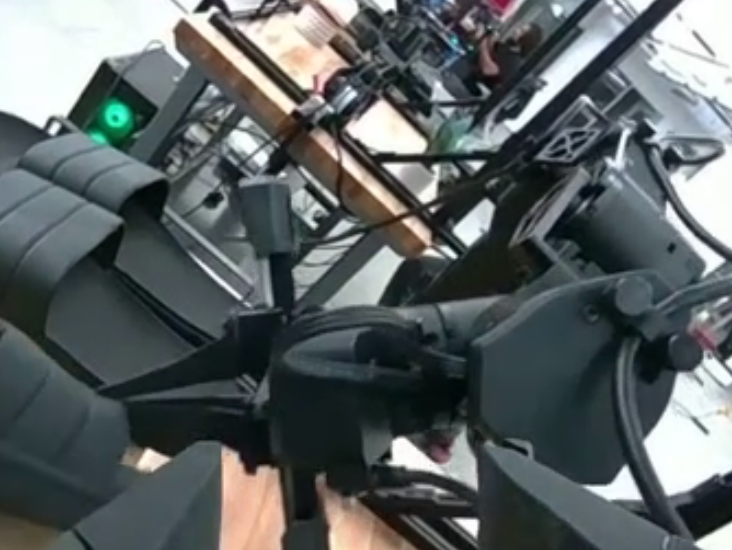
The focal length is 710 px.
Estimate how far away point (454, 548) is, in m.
0.846
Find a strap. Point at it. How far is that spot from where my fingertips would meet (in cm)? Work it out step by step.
Where the fingertips would meet: pixel (361, 481), depth ≈ 11.0 cm
Strap: pixel (69, 161), depth ≈ 45.6 cm
Forward = object depth − fingertip depth = 45.6 − 11.0 = 34.6 cm
Right of the fingertips ≈ -15.6 cm
Down from the fingertips ≈ -14.5 cm
Straight-line distance = √(forward² + right² + down²) = √(34.6² + (-15.6)² + (-14.5)²) = 40.6 cm
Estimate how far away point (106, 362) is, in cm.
40.2
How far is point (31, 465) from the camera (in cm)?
32.8
